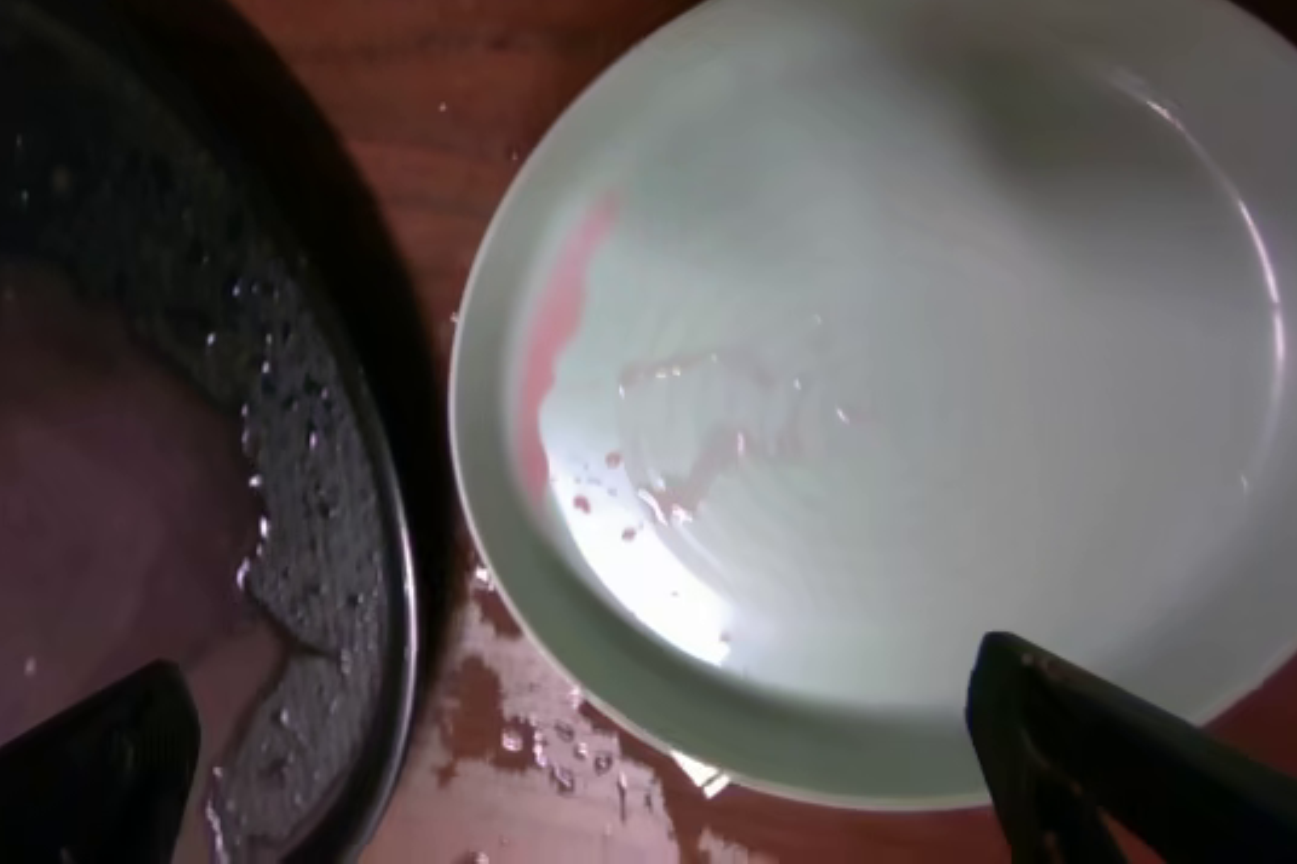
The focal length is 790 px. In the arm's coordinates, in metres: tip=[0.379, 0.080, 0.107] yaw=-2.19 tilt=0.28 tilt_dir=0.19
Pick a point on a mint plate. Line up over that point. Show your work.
Mint plate: pixel (930, 356)
Where the gripper would land: (649, 459)
Gap right in the picture ~ 0.065 m
Gap up in the picture ~ 0.029 m
Picture right, in the arm's axes = (cos(yaw), sin(yaw)) = (cos(-2.19), sin(-2.19)) = (-0.580, -0.814)
Picture up, in the arm's axes = (-sin(yaw), cos(yaw)) = (0.814, -0.580)
Move = gap right * picture right + gap up * picture up = 0.065 * (-0.580, -0.814) + 0.029 * (0.814, -0.580) = (-0.014, -0.070) m
Target = tip + move = (0.379, 0.080) + (-0.014, -0.070) = (0.365, 0.010) m
Length of the move = sqrt((-0.014)**2 + (-0.070)**2) = 0.071 m
Lined up to begin with (within 0.02 m)? 0.071 >= 0.02, so no
